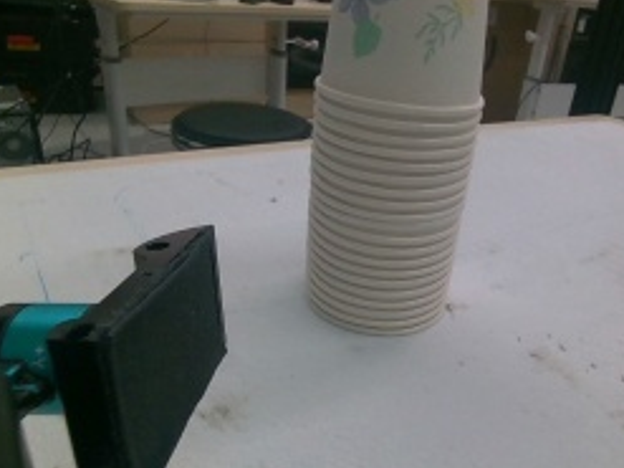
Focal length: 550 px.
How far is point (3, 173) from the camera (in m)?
0.369
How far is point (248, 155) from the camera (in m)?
0.445
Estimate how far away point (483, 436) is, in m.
0.209
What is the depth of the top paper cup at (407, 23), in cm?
20.6
